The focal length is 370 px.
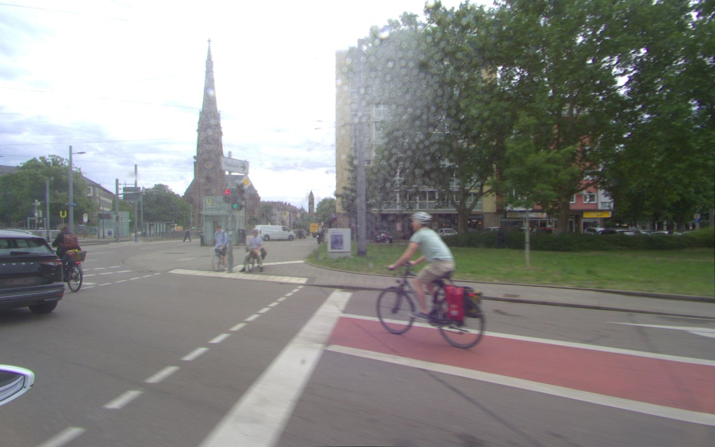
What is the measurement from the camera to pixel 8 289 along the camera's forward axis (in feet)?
18.5

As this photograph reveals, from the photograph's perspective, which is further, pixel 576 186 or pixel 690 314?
pixel 576 186

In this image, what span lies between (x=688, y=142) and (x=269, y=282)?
2077 centimetres

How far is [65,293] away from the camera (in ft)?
21.3

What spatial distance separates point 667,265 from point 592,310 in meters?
12.8

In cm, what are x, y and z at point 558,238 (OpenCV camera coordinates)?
(1372, 51, 2503)

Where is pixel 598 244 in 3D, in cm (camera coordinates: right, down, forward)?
(1612, 89, 2452)

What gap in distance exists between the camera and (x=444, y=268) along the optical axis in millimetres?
4875

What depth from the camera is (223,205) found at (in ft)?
107

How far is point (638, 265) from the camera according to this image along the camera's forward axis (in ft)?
54.8

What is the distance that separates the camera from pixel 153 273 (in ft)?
46.5

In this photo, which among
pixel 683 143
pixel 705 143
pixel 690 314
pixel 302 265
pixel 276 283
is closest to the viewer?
pixel 690 314

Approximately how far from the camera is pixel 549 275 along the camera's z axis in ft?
39.5

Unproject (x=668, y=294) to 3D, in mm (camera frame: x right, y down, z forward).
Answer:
(7297, 1455, 8602)

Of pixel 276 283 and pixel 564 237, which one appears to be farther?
pixel 564 237

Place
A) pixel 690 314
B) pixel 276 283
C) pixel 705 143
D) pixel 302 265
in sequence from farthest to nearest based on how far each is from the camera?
pixel 705 143, pixel 302 265, pixel 276 283, pixel 690 314

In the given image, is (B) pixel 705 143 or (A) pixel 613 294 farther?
(B) pixel 705 143

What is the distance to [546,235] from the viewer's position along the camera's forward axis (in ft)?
89.5

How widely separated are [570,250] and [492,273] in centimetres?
1516

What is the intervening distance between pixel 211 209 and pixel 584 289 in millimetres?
30144

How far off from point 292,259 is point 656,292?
14033 millimetres

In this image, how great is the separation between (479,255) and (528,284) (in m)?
12.0

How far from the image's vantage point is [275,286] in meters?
11.0
